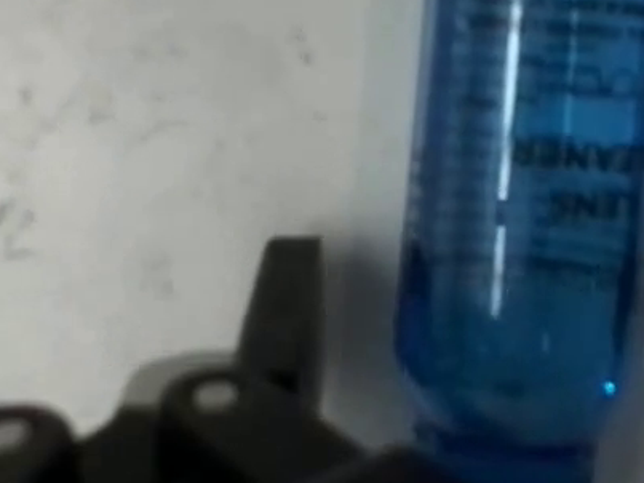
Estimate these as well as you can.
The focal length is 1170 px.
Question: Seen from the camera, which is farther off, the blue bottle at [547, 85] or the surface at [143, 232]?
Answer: the surface at [143, 232]

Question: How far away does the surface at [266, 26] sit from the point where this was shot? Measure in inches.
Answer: roughly 6.3 inches

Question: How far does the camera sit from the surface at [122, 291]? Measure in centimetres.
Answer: roughly 16.5 centimetres

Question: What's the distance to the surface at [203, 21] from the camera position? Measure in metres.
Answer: roughly 0.160 metres

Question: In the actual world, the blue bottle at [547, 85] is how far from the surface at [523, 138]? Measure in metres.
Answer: roughly 0.007 metres

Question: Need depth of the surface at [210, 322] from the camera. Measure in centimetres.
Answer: roughly 16.6 centimetres

